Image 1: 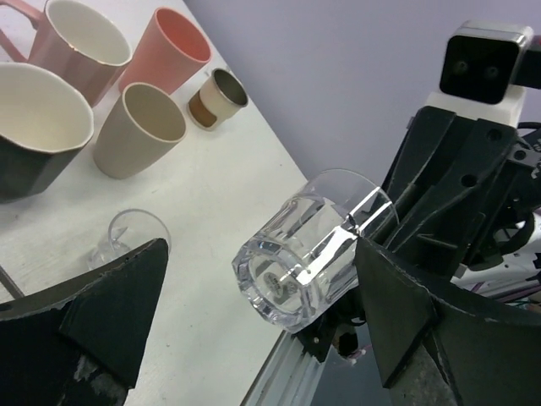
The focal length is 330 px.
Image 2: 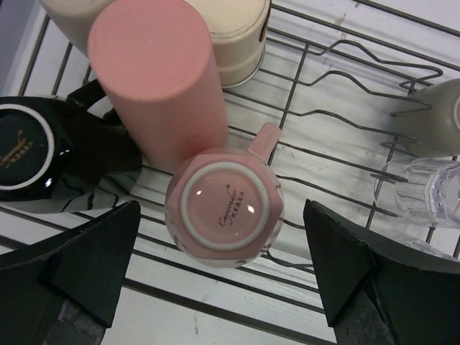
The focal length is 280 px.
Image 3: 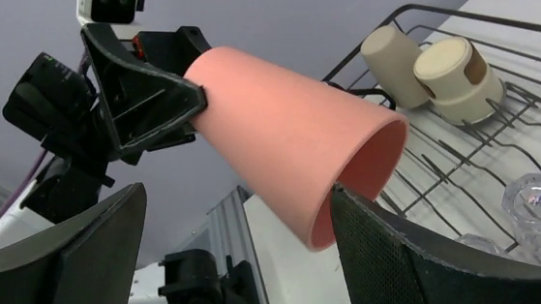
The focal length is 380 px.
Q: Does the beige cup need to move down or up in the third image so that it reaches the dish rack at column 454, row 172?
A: down
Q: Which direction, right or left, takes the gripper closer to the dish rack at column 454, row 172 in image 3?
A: right
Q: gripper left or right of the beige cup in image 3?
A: left
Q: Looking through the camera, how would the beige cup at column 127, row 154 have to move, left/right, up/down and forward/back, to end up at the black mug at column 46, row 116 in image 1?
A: left 2.9 cm; up 1.9 cm; back 8.8 cm
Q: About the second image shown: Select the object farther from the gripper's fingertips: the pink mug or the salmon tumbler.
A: the salmon tumbler
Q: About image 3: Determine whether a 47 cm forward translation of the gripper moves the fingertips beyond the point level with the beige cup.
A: yes
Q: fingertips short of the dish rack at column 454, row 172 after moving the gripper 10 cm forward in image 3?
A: yes
